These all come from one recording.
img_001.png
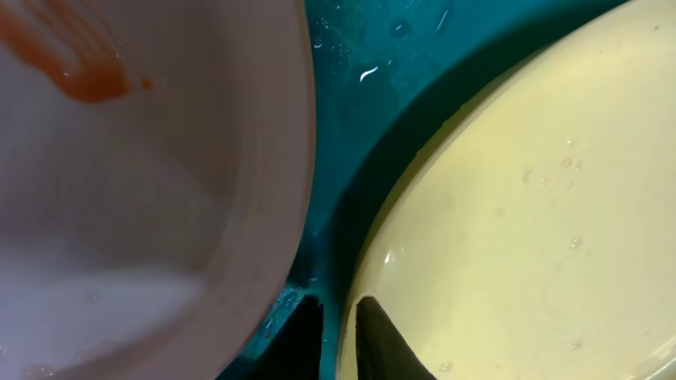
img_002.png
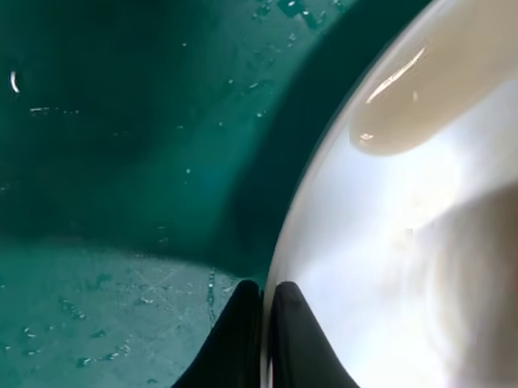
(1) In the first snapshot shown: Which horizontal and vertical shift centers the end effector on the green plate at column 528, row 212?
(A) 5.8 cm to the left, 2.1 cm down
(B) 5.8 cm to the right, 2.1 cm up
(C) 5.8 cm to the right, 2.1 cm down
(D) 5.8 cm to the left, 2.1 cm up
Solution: B
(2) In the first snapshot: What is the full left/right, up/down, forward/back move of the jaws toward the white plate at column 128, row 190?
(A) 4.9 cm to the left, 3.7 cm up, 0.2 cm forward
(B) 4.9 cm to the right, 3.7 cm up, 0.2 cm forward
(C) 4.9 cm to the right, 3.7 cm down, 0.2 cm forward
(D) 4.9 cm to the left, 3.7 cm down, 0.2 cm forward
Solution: A
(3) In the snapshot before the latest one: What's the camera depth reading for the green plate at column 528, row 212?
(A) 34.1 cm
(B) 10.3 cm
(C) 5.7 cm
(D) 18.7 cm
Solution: B
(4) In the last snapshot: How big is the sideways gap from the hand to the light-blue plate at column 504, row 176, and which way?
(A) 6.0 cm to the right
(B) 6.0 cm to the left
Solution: A
